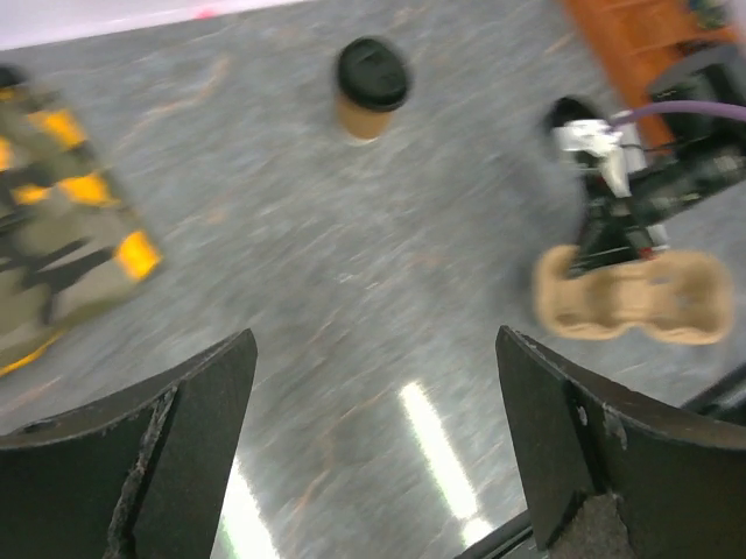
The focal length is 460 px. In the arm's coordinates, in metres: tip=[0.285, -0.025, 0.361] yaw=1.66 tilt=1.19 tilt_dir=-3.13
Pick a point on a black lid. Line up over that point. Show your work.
Black lid: pixel (371, 72)
Where the gripper would land: (317, 399)
Gap right in the image: about 0.040 m
Gap up in the image: about 0.333 m
Image right, in the arm's axes = (cos(yaw), sin(yaw)) = (cos(1.66), sin(1.66)) = (-0.089, 0.996)
Image up, in the arm's axes = (-sin(yaw), cos(yaw)) = (-0.996, -0.089)
Move = gap right * image right + gap up * image up = 0.040 * (-0.089, 0.996) + 0.333 * (-0.996, -0.089) = (-0.335, 0.010) m
New position = tip + move = (0.285, -0.025) + (-0.335, 0.010) = (-0.050, -0.015) m
Distance to move = sqrt((-0.335)^2 + 0.010^2) = 0.335 m
Lined up before moving (within 0.02 m)? 0.335 >= 0.02, so no
